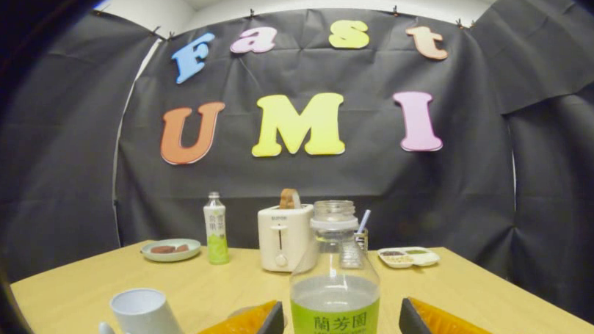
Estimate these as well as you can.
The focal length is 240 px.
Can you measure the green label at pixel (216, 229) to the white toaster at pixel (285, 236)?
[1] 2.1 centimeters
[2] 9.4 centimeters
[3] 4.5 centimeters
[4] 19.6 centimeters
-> 4
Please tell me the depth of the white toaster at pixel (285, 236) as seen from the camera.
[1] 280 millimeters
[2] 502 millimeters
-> 2
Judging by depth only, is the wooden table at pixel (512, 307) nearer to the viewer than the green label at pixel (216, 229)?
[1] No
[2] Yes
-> 2
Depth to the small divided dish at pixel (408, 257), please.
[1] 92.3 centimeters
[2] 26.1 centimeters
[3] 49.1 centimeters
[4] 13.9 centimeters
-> 3
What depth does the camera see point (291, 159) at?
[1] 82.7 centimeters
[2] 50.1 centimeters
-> 1
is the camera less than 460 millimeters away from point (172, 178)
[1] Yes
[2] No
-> 2
